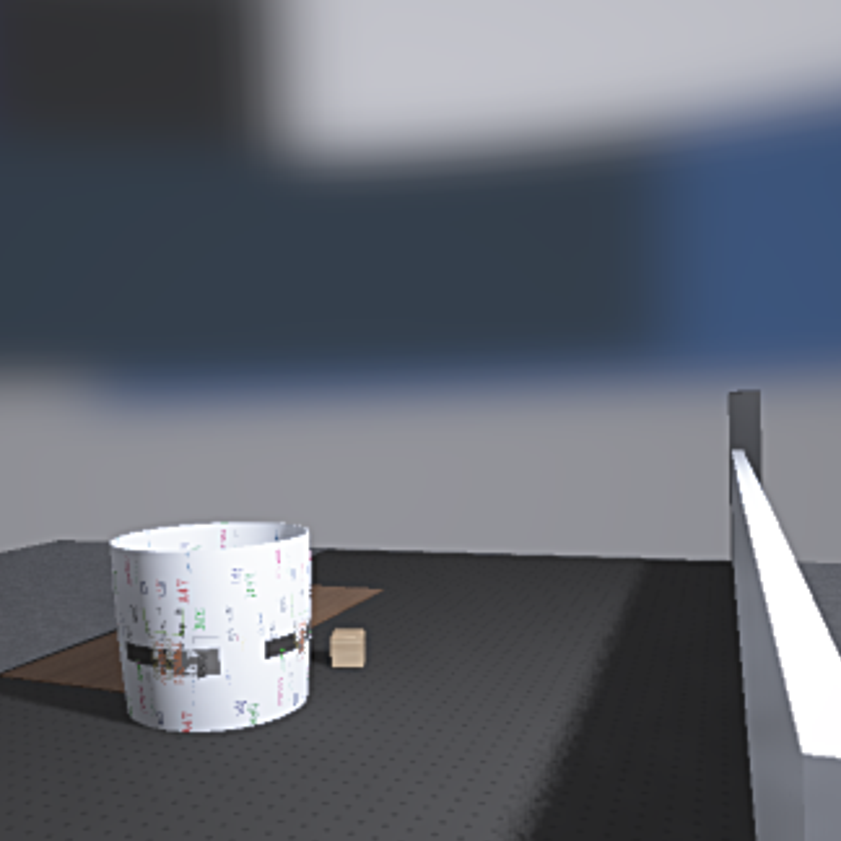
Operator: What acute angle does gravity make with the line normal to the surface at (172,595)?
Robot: ~88 deg.
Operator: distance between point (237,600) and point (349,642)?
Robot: ~0.26 m.
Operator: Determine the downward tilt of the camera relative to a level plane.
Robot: ~0 deg.
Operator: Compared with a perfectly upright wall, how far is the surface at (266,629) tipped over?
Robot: ~3 deg.
